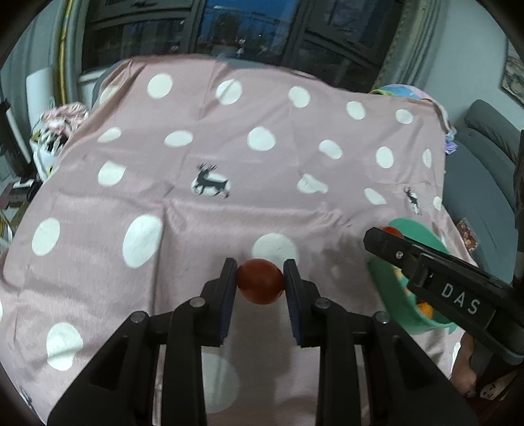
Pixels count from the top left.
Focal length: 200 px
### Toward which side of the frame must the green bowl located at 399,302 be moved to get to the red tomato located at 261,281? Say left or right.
left

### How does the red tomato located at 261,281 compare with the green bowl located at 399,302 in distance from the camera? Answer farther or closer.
closer

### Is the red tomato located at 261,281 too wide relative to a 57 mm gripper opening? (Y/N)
N

